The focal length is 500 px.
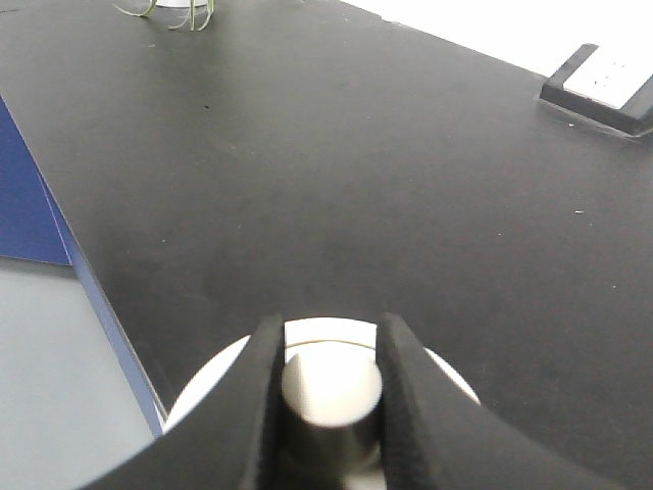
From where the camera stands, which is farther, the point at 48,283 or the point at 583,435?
the point at 48,283

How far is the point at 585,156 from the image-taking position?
24.43 inches

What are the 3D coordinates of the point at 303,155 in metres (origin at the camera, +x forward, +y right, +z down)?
(0.601, -0.026, -0.086)

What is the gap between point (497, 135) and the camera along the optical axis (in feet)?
2.158

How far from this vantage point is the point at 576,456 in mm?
314

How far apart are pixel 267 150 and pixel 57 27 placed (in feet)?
2.049

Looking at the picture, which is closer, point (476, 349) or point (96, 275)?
point (476, 349)

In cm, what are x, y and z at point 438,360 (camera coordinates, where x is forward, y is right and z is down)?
(35.9, 8.0, 9.4)

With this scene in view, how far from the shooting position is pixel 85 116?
2.178 ft

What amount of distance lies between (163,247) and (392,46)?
64.8 cm

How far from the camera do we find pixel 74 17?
3.307 ft

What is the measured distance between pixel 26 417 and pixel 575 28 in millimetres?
1348

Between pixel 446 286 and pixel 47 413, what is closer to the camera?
pixel 446 286

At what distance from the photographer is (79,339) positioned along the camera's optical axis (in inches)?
53.07

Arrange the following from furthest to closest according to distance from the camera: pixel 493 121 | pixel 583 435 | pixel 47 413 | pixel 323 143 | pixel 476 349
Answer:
1. pixel 47 413
2. pixel 493 121
3. pixel 323 143
4. pixel 476 349
5. pixel 583 435

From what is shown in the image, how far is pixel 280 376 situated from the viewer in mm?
108

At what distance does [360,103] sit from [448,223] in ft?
0.958

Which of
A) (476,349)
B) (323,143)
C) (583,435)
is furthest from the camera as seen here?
(323,143)

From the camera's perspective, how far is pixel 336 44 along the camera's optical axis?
3.061 ft

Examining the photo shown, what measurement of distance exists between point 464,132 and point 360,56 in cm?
30.5

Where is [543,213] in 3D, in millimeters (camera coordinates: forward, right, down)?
(521, 223, -15)

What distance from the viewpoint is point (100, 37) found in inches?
36.12

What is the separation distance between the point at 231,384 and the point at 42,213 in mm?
1431
